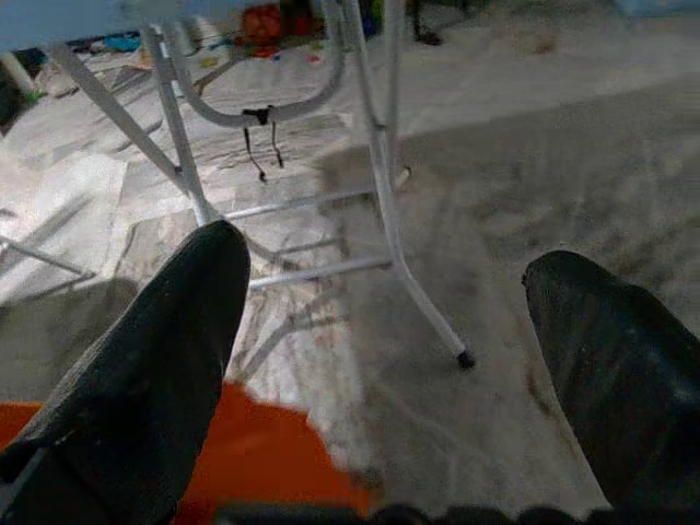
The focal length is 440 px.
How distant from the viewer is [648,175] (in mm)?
1117

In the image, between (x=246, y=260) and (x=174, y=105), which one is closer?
(x=246, y=260)

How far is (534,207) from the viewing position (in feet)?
3.61

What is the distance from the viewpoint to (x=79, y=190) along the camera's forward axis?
1.47 m

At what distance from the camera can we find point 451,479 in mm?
745

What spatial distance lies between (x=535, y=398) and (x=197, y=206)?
0.71 meters

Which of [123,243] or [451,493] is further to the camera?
[123,243]

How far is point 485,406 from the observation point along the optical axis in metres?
0.81

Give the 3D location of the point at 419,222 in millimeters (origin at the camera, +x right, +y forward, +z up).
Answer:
(175, 1121, 91)

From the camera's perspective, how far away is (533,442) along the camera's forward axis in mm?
759

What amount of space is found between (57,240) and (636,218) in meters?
1.56

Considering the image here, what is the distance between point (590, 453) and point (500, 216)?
108.2 cm

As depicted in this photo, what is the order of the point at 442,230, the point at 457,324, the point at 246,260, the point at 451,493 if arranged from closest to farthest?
the point at 246,260 < the point at 451,493 < the point at 457,324 < the point at 442,230

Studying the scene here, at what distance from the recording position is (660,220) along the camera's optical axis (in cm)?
101.4

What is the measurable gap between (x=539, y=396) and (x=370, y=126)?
0.58 metres

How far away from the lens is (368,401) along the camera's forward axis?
33.28 inches

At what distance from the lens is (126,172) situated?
4.898 ft

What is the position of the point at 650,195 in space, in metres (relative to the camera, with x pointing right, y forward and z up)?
(0.728, 1.070, 0.154)

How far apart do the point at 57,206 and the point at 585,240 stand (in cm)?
155.2

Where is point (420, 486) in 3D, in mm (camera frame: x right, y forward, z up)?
(118, 745, -384)

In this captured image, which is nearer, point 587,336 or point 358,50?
point 587,336

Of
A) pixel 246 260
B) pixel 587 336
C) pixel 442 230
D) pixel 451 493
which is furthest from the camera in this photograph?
pixel 442 230
